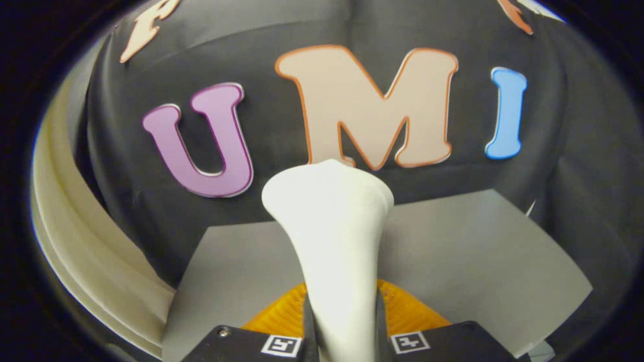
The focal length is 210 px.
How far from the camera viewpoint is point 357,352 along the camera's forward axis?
0.077m

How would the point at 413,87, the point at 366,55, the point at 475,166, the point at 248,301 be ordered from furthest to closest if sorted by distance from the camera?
the point at 475,166, the point at 413,87, the point at 366,55, the point at 248,301

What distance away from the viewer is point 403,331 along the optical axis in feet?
0.221

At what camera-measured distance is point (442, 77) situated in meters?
0.346

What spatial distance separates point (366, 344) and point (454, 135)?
1.633 feet

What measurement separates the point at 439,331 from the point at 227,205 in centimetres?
54.9

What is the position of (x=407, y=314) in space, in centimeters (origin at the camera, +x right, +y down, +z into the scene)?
(4.3, 7.9, 8.3)

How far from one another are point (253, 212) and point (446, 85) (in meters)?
0.578

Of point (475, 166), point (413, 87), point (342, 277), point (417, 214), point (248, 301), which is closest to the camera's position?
point (342, 277)

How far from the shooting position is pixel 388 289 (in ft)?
0.375

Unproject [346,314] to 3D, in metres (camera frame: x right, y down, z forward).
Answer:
(0.011, 0.080, 0.090)

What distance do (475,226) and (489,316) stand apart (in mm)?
164

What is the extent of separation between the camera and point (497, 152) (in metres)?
0.435

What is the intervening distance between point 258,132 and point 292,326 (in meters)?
0.403

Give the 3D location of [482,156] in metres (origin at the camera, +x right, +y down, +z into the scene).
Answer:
(0.418, -0.088, 0.444)

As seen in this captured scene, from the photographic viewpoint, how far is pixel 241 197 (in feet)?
1.657

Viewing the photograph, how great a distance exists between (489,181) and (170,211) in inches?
38.39

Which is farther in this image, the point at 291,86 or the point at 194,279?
the point at 291,86

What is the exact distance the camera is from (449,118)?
396mm

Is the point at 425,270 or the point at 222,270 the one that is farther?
the point at 222,270

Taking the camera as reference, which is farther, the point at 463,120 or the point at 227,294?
the point at 463,120

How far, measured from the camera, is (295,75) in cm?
35.4

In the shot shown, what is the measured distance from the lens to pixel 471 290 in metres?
0.155
